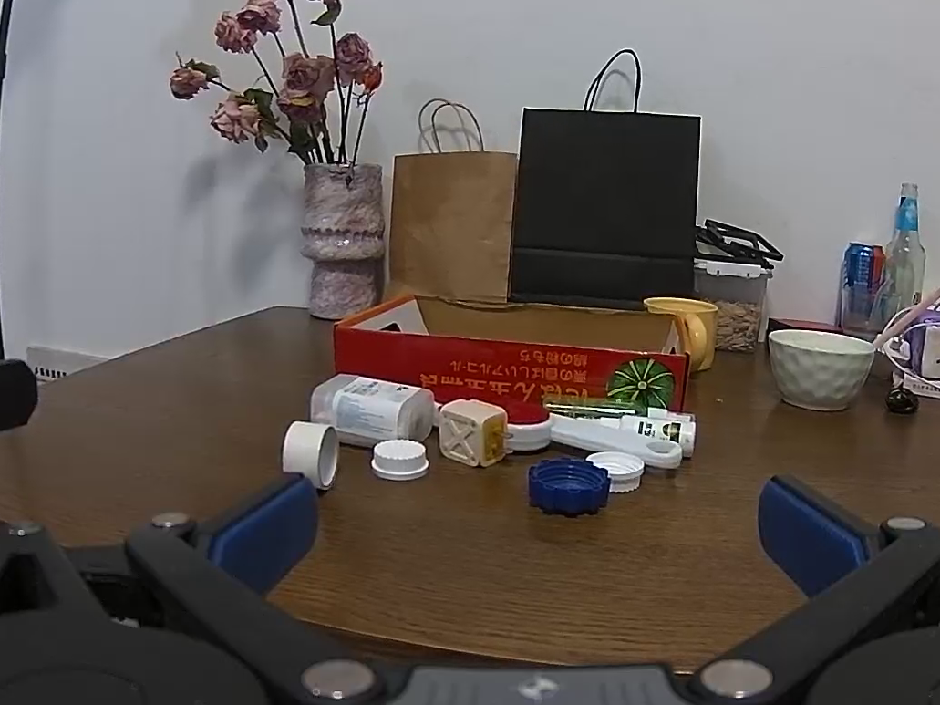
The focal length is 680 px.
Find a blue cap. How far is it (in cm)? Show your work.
Location: (562, 487)
Endpoints: (528, 487), (609, 487)
Apparent size = 609 - 528 = 81 px
Actual size: about 5.2 cm
Distance = focal length * actual size / apparent size = 680 * 5.2 / 81 = 43.7 cm
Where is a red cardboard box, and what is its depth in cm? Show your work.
Location: (459, 351)
Endpoints: (334, 342), (688, 367)
Apparent size = sqrt((688 - 334)^2 + (367 - 342)^2) = 355 px
Actual size: about 32.6 cm
Distance = focal length * actual size / apparent size = 680 * 32.6 / 355 = 62.4 cm
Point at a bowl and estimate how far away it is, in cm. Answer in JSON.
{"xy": [820, 371], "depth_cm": 65.0}
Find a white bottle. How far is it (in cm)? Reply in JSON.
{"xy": [368, 412], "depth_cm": 50.2}
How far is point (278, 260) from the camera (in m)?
1.152
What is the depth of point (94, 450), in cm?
45.6
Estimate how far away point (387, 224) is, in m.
1.077
